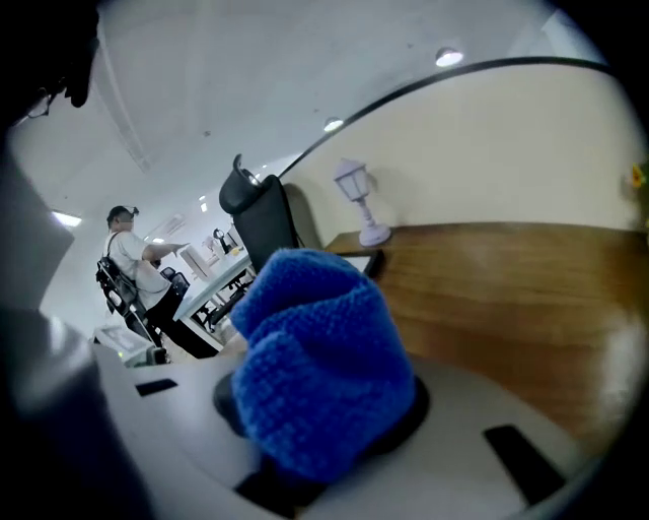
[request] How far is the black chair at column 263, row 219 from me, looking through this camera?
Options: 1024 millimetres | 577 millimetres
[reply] 577 millimetres
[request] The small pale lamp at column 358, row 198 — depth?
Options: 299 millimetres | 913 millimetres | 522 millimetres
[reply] 299 millimetres
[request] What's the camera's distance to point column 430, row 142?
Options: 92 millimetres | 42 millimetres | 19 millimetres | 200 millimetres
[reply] 200 millimetres
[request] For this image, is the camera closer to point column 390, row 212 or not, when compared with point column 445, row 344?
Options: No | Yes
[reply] No
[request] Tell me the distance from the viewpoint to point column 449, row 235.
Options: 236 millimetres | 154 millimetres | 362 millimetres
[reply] 236 millimetres
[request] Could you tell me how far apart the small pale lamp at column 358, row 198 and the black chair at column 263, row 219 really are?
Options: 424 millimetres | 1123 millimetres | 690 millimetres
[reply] 424 millimetres
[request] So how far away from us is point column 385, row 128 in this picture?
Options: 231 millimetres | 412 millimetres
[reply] 231 millimetres
